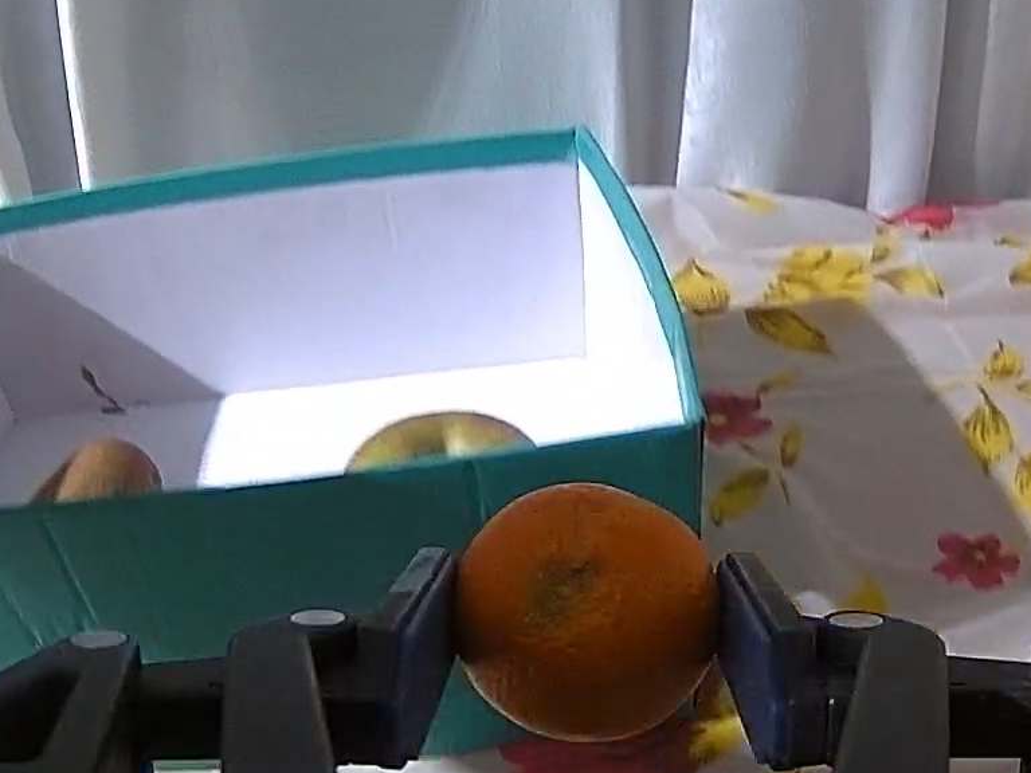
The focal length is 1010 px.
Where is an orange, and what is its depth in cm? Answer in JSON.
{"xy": [587, 592], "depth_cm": 11.4}
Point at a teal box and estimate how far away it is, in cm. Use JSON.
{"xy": [259, 313], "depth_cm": 41.5}
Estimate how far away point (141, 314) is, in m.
0.407
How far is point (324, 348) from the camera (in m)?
0.427
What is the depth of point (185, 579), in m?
0.221
